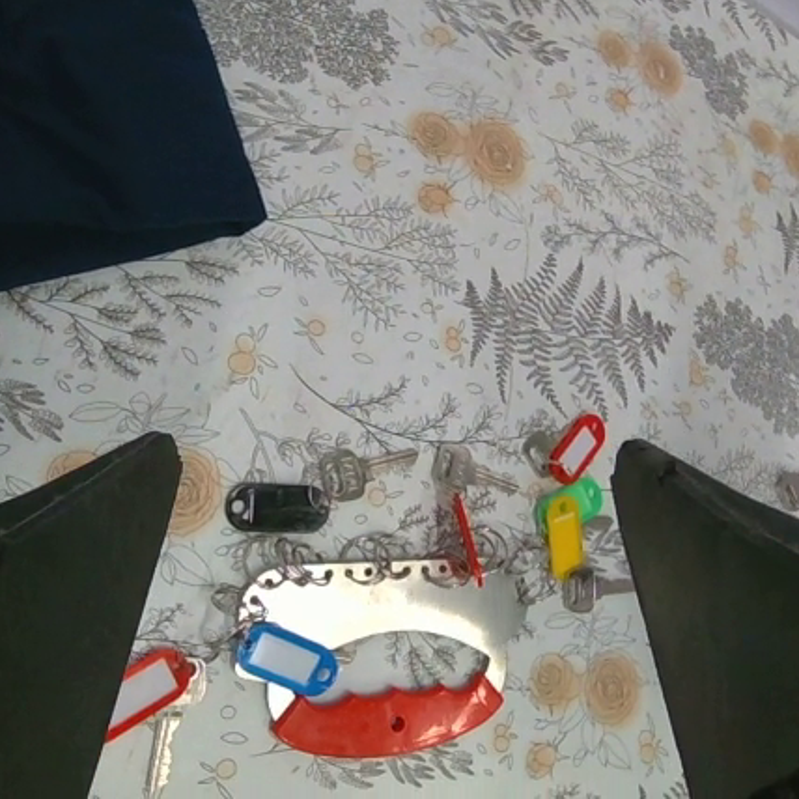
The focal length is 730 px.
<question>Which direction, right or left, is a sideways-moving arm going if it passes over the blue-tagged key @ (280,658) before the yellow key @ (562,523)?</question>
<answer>right</answer>
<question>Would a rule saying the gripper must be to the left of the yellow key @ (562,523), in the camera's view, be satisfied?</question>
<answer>yes</answer>
